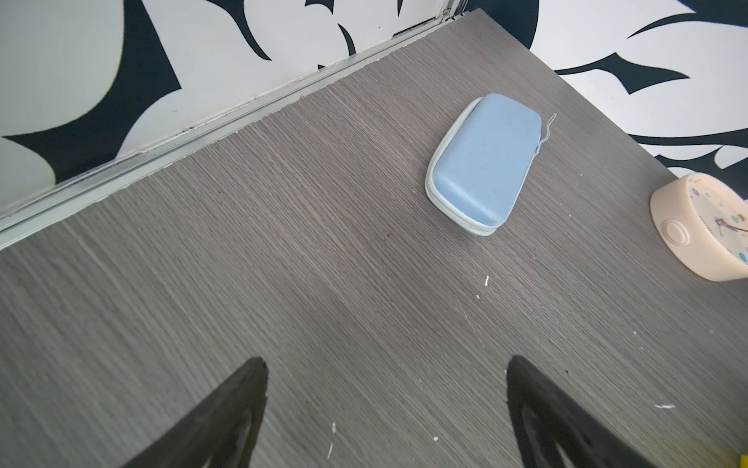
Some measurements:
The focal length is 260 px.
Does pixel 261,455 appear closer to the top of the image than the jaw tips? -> No.
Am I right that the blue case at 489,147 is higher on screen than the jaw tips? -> Yes.
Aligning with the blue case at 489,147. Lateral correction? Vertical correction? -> Correction is 10.6 centimetres to the right and 4.2 centimetres up.
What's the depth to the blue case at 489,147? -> Approximately 24.2 centimetres.
